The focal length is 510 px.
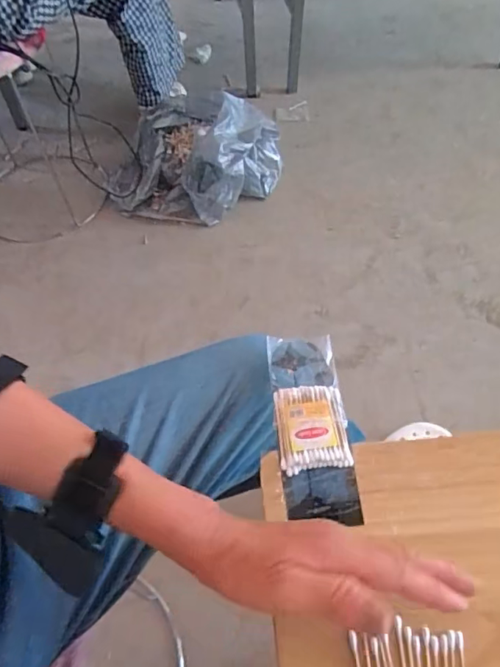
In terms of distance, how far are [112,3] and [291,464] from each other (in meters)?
1.211

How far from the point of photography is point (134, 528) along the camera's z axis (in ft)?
1.064

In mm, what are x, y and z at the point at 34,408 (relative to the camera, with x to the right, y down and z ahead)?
(-140, 49, 329)

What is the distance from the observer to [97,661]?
30.88 inches

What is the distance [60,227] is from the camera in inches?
53.11

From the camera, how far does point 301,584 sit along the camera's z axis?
0.295 metres

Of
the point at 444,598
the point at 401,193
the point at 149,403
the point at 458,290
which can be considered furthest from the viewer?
the point at 401,193

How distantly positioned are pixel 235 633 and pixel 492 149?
1.341 metres

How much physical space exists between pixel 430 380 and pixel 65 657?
857 mm

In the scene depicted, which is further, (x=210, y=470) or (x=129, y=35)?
(x=129, y=35)

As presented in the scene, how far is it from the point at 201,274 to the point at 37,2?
62.7 cm

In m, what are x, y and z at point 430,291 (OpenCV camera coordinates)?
(0.425, -0.099, 1.191)

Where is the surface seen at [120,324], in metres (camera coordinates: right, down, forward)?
(-0.303, -0.021, 1.182)

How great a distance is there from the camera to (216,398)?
46.9 cm

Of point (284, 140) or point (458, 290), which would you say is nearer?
point (458, 290)

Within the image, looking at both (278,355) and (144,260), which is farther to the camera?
(144,260)

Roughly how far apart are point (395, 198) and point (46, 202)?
938 mm

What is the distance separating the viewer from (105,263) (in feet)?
4.123

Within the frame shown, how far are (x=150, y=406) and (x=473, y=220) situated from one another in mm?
1033

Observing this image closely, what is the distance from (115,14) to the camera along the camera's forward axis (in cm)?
120.7

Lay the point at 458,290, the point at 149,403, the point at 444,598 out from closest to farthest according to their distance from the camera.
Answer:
the point at 444,598 < the point at 149,403 < the point at 458,290

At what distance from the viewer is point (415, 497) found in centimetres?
41.1

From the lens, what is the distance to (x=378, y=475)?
16.64 inches
